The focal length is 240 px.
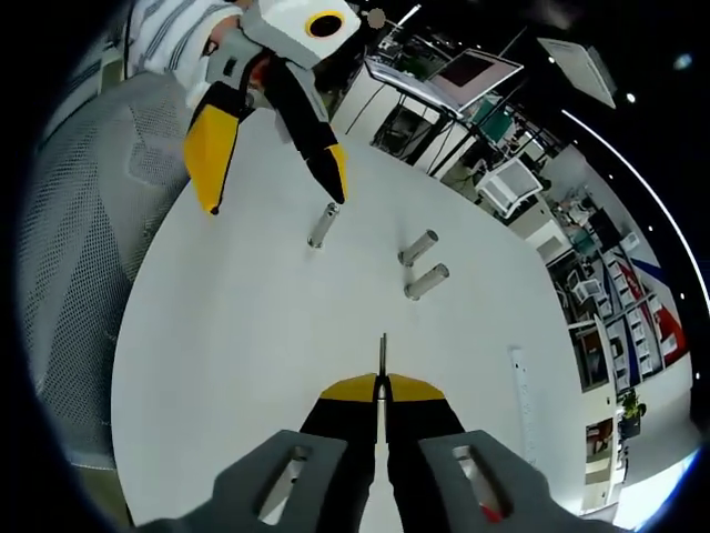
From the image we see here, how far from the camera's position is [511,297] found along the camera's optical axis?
18.96 inches

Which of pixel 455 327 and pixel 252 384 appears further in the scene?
pixel 455 327

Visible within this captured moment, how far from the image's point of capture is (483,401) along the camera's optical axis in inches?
11.04

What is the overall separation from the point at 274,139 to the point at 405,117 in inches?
88.95

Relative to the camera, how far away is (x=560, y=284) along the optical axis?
3348 mm

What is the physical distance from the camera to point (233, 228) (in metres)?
0.228

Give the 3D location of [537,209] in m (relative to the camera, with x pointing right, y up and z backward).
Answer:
(2.364, 0.886, -2.649)

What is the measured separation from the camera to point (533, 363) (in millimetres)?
402

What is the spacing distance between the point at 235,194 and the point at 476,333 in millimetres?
405

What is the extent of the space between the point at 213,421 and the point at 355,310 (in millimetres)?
187

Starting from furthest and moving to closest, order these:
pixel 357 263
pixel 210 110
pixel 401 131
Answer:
pixel 401 131
pixel 357 263
pixel 210 110

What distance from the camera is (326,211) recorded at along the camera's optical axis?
23.0 cm

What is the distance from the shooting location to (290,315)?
216mm

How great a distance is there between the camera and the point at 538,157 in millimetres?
4153

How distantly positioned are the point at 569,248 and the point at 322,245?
3980 mm

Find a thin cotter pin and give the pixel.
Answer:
(383,355)

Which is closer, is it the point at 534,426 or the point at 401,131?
the point at 534,426

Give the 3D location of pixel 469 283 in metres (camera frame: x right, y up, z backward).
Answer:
(0.182, -0.022, -0.406)
